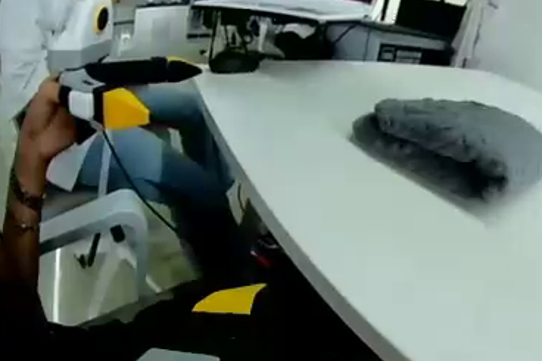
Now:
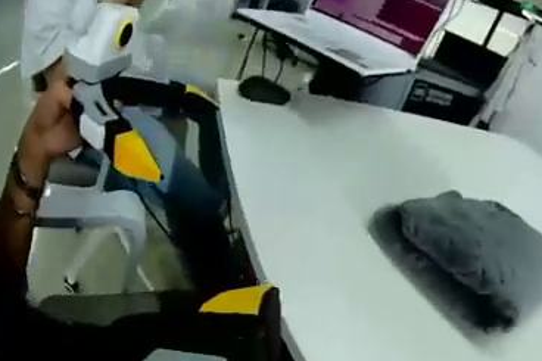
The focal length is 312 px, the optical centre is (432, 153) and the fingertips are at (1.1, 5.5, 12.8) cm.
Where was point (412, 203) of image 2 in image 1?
[385, 102]
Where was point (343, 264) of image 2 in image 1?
[329, 166]
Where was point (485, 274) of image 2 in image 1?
[466, 141]
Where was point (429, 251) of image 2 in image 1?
[408, 137]
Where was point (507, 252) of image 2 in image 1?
[484, 124]
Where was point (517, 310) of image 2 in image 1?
[507, 167]
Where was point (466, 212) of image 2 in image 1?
[441, 106]
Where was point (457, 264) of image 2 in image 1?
[435, 140]
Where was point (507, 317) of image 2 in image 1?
[498, 176]
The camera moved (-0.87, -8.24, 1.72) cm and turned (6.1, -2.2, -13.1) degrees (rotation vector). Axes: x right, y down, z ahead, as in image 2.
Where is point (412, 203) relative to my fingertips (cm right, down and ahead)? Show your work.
Match in image 1: (385, 102)
Lens distortion: small
With the camera's turn undone = (385, 102) rotated by (-6.1, 2.2, 13.1) degrees = (406, 128)
Parallax in y = 128 - 203 = -75 px
Pixels from centre = 128 - 153 = -25 px
Depth = (focal length * move down - pixels from centre * move ahead) / parallax = (312 * (-8.24) - (-25) * 1.72) / (-75) = (-2570.88 - (-43)) / (-75) = -2527.88 / (-75) = 33.7 cm
Right of the camera = (x - centre x) * depth / focal length = (412 - 432) * 33.7 / 312 = -2.2 cm
Down from the camera = (y - centre y) * depth / focal length = (203 - 153) * 33.7 / 312 = 5.4 cm
From the fingertips = (right, down, depth) - fingertips = (-2.2, 5.4, 33.7) - (1.1, 5.5, 12.8) = (-3.3, -0.1, 20.9) cm
Between the fingers? no
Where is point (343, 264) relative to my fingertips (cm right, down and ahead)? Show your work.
Match in image 1: (329, 166)
Lens distortion: too large to triangulate
Depth by eye ≈ 26.8 cm
Right of the camera ≈ -8.2 cm
Down from the camera ≈ 10.3 cm
From the fingertips = (right, down, depth) - fingertips = (-8.2, 10.3, 26.8) - (1.1, 5.5, 12.8) = (-9.3, 4.8, 14.0) cm
Between the fingers? no
